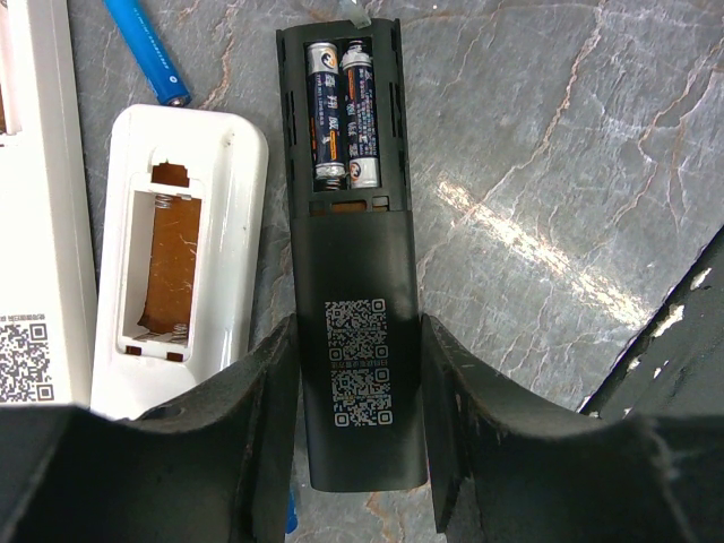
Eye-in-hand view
Q: Current distance from fingertips to the blue battery at x=134, y=25? Use millimeters. Roughly is fine. Number only.
A: 125
